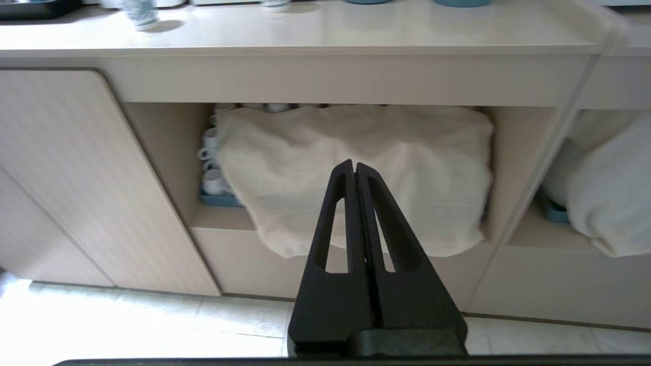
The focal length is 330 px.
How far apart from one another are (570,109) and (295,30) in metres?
0.492

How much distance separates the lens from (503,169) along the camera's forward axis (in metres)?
0.776

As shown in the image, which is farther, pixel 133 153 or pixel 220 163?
pixel 220 163

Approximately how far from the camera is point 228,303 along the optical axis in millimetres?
1168

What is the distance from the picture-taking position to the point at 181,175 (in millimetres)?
871

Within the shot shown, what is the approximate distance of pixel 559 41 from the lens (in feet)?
1.614

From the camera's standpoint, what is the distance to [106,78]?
0.615 meters

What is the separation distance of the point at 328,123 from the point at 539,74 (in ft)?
1.547

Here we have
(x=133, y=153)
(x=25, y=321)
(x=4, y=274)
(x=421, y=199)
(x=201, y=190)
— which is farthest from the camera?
(x=4, y=274)

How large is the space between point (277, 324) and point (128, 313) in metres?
0.545

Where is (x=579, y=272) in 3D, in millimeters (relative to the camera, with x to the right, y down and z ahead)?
(653, 228, 855)

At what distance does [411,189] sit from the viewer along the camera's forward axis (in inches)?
31.85

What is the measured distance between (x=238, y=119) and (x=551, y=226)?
2.864 ft

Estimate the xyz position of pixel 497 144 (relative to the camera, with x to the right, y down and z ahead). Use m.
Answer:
(0.416, -0.100, 0.810)

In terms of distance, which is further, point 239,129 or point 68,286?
point 68,286

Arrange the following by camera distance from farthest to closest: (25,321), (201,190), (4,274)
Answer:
(4,274) > (25,321) > (201,190)

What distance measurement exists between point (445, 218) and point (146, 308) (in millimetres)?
1070

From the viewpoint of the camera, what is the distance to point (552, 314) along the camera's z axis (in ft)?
3.288

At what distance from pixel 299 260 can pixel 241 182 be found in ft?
0.929

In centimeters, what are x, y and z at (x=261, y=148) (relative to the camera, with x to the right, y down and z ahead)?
(-17.2, -9.8, 86.9)

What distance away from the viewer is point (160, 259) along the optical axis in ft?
3.366

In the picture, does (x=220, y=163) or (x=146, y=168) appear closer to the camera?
(x=146, y=168)

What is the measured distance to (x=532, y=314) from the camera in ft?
3.348
